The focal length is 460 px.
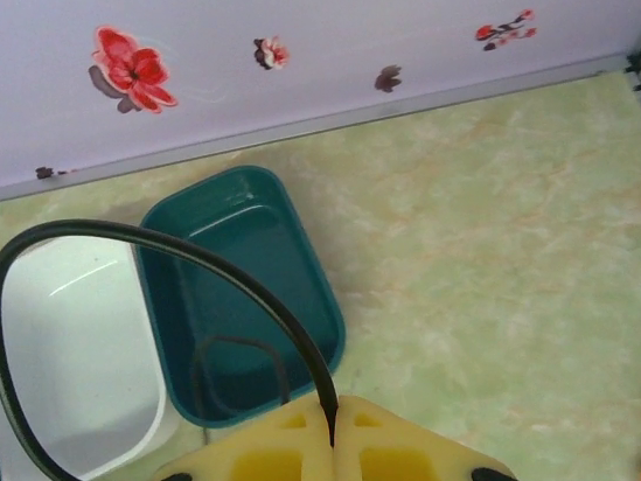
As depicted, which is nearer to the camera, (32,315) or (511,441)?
(511,441)

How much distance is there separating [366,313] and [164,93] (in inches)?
13.66

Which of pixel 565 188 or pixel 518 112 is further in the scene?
pixel 518 112

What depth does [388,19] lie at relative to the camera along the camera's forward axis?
481 mm

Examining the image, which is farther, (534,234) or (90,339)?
(90,339)

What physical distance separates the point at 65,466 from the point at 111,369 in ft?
0.316

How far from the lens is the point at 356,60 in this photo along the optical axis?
523 millimetres

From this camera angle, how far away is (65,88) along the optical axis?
51.4 cm

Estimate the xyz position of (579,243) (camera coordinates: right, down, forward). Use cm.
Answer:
(25.7, 0.3, 44.6)

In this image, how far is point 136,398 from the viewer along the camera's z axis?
45.7 centimetres

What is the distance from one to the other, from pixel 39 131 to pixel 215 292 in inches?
12.41

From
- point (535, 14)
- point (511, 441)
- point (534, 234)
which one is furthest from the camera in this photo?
point (535, 14)

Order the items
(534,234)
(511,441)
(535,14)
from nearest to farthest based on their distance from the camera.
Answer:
(511,441)
(534,234)
(535,14)

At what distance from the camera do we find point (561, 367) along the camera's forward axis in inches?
15.80

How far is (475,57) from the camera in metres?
0.537

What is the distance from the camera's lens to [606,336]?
0.405m

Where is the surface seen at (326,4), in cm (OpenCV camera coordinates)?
(0.6, -23.9, 45.8)

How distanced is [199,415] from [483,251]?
1.027 ft

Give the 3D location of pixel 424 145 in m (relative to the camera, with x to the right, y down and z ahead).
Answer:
(0.121, -0.110, 0.528)

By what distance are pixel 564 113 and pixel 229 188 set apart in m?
0.387

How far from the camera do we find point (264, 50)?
499 mm

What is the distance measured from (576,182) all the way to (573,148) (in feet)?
0.142

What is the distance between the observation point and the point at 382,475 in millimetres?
72
